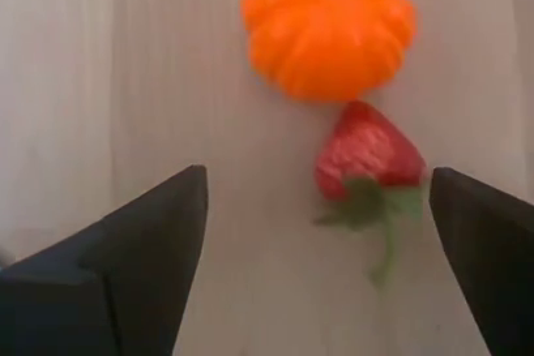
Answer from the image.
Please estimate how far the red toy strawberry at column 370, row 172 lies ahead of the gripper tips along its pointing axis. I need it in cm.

1.4 cm

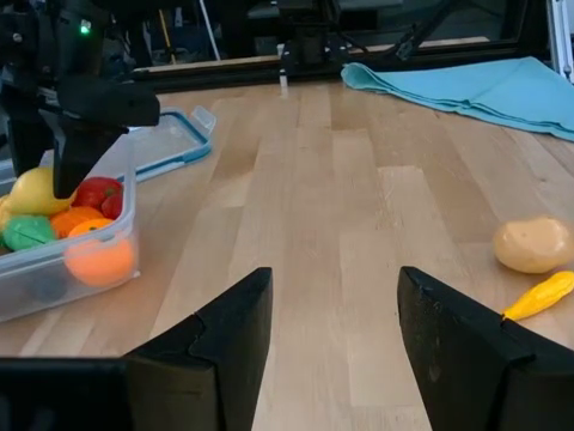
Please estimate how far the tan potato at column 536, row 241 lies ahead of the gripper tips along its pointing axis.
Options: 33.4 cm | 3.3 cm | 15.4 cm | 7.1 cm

15.4 cm

